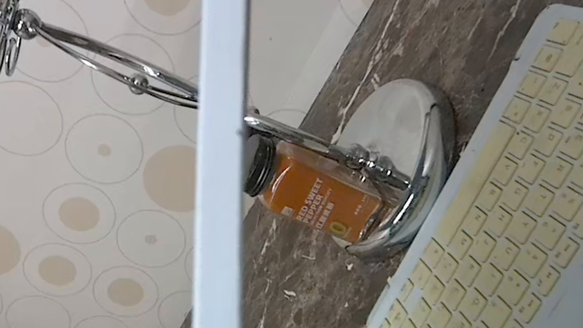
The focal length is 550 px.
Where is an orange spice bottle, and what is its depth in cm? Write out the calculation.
Location: (300, 182)
Edges: (295, 219), (321, 157)
Span in the image = sqrt((321 - 295)**2 + (219 - 157)**2) = 67 px
Actual span ~ 4.7 cm
Depth = focal length * actual span / span in the image = 550 * 4.7 / 67 = 38.6 cm
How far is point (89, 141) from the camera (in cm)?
73.0
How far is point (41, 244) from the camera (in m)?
0.818
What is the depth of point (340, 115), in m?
0.581
